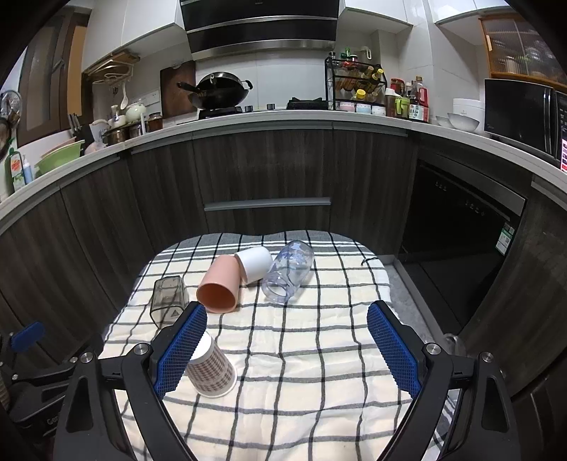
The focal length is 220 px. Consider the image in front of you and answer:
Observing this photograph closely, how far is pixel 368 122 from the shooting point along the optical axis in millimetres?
766

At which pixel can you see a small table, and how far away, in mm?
(386, 284), 427 mm

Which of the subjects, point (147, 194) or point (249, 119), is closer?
point (249, 119)

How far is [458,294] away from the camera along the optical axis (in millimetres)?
600

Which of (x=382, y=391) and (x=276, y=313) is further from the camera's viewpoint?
(x=276, y=313)

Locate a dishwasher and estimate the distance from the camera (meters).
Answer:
[461,231], 0.589 meters

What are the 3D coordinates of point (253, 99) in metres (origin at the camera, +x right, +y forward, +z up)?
(-0.215, 1.194, 0.944)

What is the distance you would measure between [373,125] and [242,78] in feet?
3.04

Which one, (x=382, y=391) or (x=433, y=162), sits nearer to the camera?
(x=382, y=391)

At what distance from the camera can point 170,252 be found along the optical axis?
557 millimetres

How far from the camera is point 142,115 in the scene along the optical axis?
3.311ft

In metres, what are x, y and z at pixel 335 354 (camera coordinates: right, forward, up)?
(0.075, 0.300, -0.170)

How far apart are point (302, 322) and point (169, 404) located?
26.2cm

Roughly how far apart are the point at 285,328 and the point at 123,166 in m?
1.05

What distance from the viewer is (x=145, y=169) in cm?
85.4

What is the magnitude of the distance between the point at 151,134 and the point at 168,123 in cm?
61.1

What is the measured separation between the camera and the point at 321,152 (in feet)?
2.83

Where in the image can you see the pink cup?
[218,285]

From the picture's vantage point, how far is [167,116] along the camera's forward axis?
116.5cm

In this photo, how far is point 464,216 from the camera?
0.56 metres
